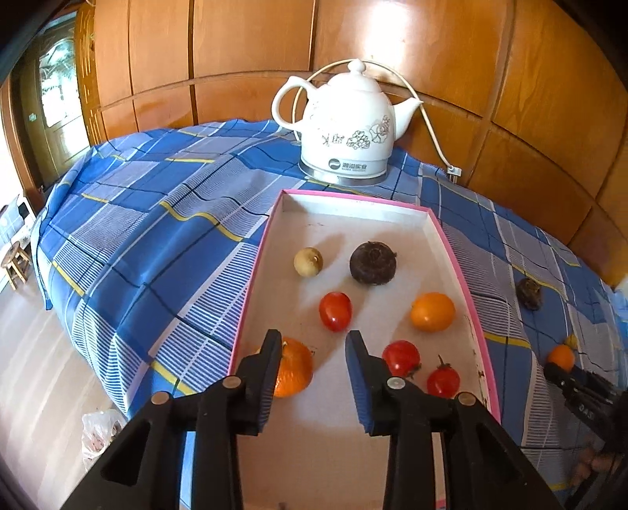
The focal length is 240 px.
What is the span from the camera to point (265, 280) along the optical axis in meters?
0.208

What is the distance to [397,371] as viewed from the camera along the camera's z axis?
0.150 meters

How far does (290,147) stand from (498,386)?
482mm

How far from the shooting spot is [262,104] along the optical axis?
1.619 feet

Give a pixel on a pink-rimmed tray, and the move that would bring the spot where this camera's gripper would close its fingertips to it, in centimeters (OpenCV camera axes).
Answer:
[448, 253], offset (14.3, -5.6, 9.4)

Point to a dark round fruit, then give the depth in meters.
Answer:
(373,262), 0.209 meters

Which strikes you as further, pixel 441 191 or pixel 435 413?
pixel 441 191

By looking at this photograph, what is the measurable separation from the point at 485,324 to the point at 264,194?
1.049 ft

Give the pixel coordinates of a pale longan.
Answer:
[307, 262]

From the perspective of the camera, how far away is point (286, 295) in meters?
0.207

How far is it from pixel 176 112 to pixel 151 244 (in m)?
0.652

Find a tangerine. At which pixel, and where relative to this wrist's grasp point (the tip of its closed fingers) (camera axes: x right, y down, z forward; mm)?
[292, 367], offset (-11, 20, 3)

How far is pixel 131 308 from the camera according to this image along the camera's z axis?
159 millimetres

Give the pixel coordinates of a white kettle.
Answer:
(349, 130)

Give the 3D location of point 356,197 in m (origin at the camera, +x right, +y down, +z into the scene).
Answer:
(0.053, -0.091, 0.273)

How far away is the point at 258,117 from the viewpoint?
0.525 metres

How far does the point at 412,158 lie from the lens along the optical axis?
457 mm

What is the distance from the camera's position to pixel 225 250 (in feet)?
0.796

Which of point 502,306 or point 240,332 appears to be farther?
point 502,306

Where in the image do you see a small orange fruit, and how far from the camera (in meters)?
(432, 312), 0.173 meters

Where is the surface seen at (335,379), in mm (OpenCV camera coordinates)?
(17, 76, 162)

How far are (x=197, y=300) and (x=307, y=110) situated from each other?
1.006ft

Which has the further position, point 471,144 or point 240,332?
point 471,144
